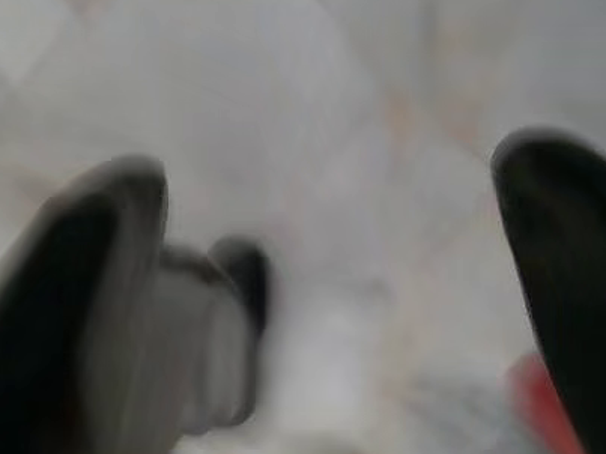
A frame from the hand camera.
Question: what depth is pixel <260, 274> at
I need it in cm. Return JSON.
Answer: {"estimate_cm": 64.7}

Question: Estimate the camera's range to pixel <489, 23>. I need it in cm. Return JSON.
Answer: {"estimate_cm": 62.4}

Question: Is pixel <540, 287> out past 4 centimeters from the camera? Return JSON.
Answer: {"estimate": true}

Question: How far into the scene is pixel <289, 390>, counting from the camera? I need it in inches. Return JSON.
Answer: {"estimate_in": 25.7}

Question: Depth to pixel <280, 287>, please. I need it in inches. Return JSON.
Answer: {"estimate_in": 25.5}

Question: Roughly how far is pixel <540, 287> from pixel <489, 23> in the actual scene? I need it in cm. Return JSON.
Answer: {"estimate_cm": 59.9}

